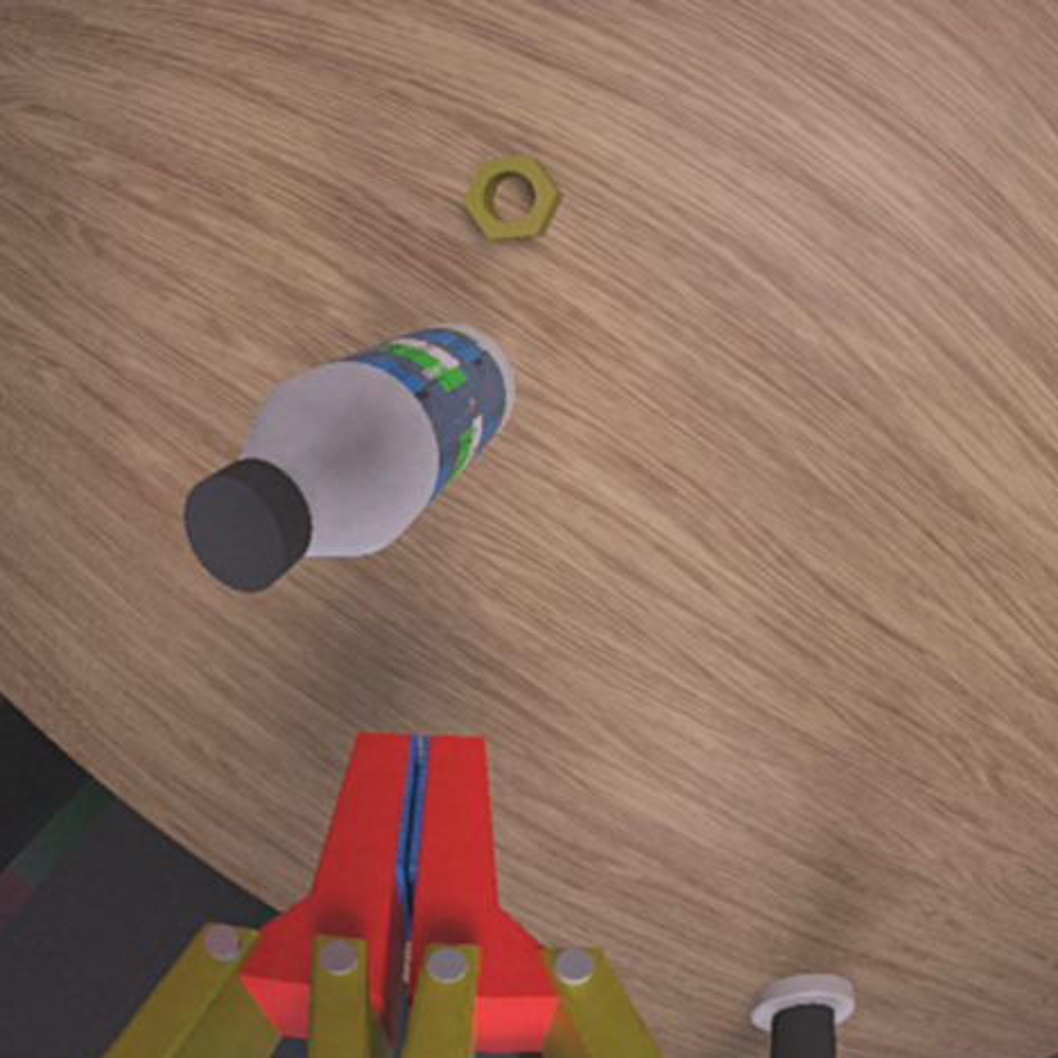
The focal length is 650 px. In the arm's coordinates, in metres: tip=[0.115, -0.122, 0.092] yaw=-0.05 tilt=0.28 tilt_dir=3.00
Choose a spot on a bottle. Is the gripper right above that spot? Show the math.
Bottle: pixel (349, 455)
Going straight down, the gripper lands at: (585, 452)
Offset right in the picture ≈ -0.045 m
Offset up in the picture ≈ 0.034 m
Picture right, in the arm's axes = (cos(yaw), sin(yaw)) = (cos(-0.05), sin(-0.05)) = (0.999, -0.050)
Picture up, in the arm's axes = (-sin(yaw), cos(yaw)) = (0.050, 0.999)
Move = offset right × picture right + offset up × picture up = -0.045 × (0.999, -0.050) + 0.034 × (0.050, 0.999) = (-0.043, 0.036) m
New position = tip + move = (0.115, -0.122) + (-0.043, 0.036) = (0.072, -0.086) m
Length of the move = √((-0.043)² + 0.036²) = 0.056 m
Lined up (within 0.02 m)? 0.056 ≥ 0.02, so no
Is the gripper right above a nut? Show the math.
Nut: pixel (489, 188)
Going straight down, the gripper lands at: (585, 452)
Offset right in the picture ≈ -0.044 m
Offset up in the picture ≈ 0.109 m
Picture right, in the arm's axes = (cos(yaw), sin(yaw)) = (cos(-0.05), sin(-0.05)) = (0.999, -0.050)
Picture up, in the arm's axes = (-sin(yaw), cos(yaw)) = (0.050, 0.999)
Move = offset right × picture right + offset up × picture up = -0.044 × (0.999, -0.050) + 0.109 × (0.050, 0.999) = (-0.039, 0.111) m
New position = tip + move = (0.115, -0.122) + (-0.039, 0.111) = (0.076, -0.011) m
Length of the move = √((-0.039)² + 0.111²) = 0.118 m
Lined up (within 0.02 m)? 0.118 ≥ 0.02, so no
